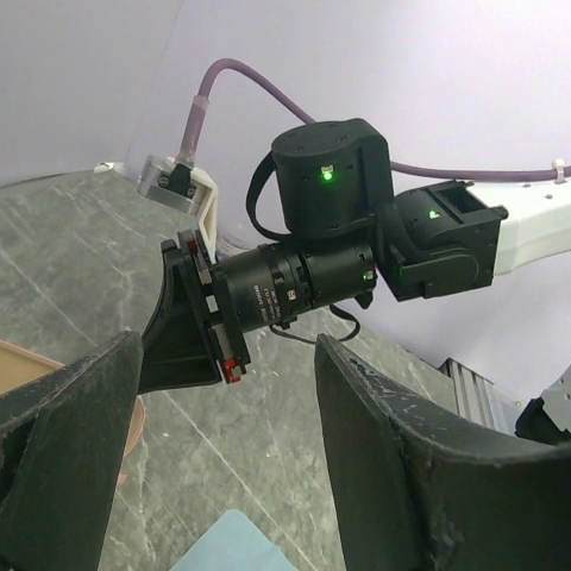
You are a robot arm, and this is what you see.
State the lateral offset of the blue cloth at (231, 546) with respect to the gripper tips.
That's 1.2 centimetres left.
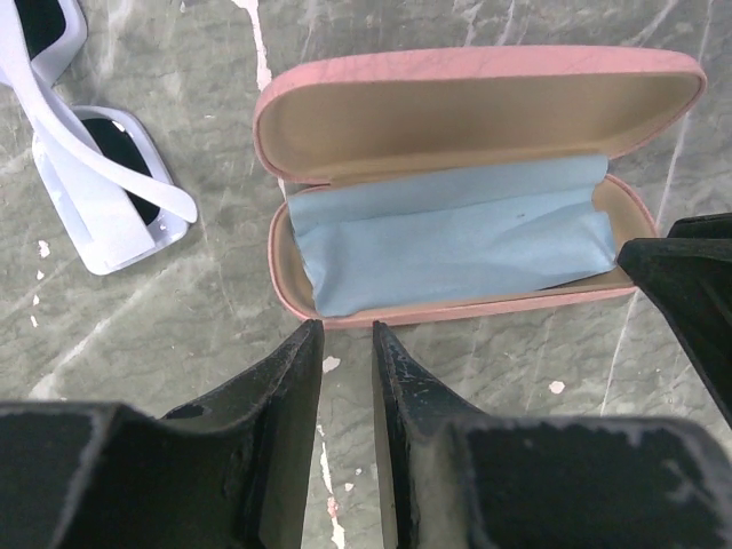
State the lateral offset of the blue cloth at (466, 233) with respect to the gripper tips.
That's 4.1 centimetres right.
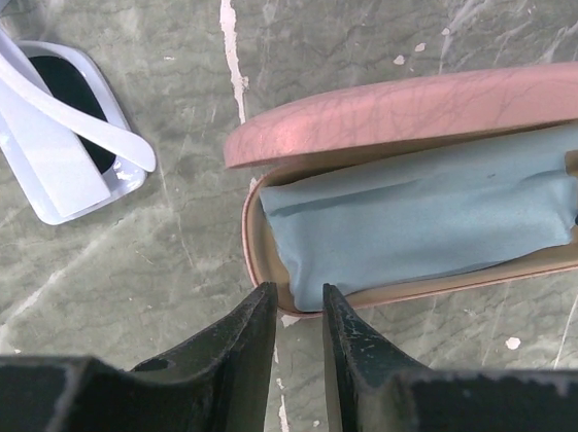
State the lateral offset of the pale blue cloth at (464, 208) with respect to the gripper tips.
That's 6.2 centimetres right.
